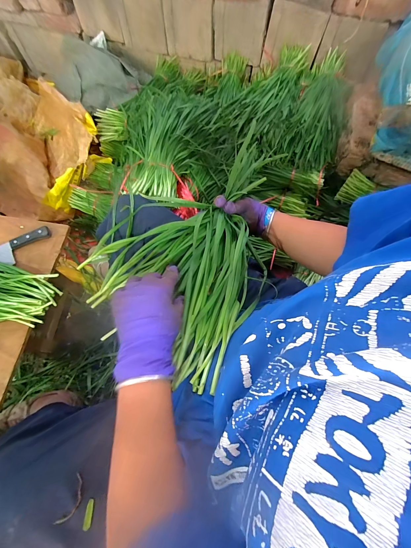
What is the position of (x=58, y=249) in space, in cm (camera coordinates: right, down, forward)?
(-39.2, -6.5, 64.3)

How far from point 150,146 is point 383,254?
0.64 m

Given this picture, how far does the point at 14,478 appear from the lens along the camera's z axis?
0.33 metres

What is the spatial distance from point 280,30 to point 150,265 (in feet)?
3.44

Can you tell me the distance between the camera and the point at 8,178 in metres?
1.00

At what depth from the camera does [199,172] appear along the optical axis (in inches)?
27.70

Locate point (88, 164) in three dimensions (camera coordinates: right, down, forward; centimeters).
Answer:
(-40.4, -37.6, 83.1)

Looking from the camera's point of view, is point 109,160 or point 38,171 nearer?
point 109,160

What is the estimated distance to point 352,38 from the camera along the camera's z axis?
0.80 m

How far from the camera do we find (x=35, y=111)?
1171mm

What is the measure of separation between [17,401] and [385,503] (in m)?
0.95

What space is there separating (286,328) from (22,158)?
1.22 meters

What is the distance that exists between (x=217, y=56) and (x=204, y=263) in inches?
43.46

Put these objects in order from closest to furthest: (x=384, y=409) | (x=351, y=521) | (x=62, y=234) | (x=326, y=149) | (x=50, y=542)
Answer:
(x=351, y=521) → (x=384, y=409) → (x=50, y=542) → (x=62, y=234) → (x=326, y=149)

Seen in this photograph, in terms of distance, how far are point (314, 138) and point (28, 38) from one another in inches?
61.26

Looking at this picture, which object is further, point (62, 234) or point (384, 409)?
point (62, 234)

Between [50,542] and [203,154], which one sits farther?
[203,154]

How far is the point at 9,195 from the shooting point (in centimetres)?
100.9

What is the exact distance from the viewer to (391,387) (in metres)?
0.14

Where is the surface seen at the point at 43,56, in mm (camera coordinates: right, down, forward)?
(-870, -1169, 1296)

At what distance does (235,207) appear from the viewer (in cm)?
43.7

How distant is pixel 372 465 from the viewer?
0.417 ft

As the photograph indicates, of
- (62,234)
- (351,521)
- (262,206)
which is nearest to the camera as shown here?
(351,521)
